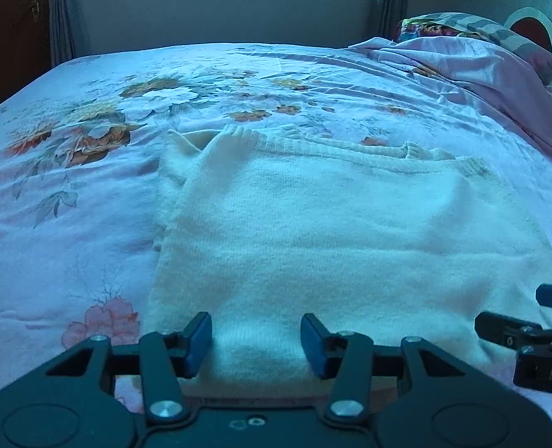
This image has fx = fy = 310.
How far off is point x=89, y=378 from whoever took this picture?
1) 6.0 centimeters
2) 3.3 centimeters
1
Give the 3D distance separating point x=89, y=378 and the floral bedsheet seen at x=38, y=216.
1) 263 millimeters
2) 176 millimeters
1
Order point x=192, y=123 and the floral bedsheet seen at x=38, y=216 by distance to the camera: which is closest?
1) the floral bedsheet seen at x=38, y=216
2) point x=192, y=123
1
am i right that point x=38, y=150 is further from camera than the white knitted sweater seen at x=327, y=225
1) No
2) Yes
2
